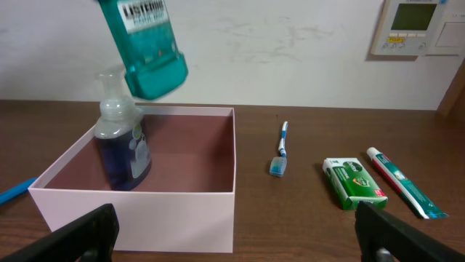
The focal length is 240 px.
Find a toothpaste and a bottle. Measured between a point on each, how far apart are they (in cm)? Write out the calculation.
Toothpaste: at (426, 209), depth: about 30.9 cm
Bottle: at (120, 134), depth: about 29.7 cm
Gap in the image plane: about 41.2 cm
Depth gap = 30.9 - 29.7 = 1.2 cm
Straight-line distance = sqrt(gap in the image plane^2 + depth gap^2) = sqrt(41.2^2 + 1.2^2) = 41.2 cm
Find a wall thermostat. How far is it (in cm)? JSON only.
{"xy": [410, 17], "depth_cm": 50.5}
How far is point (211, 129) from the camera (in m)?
0.394
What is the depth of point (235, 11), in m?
0.521
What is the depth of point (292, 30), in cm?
53.9
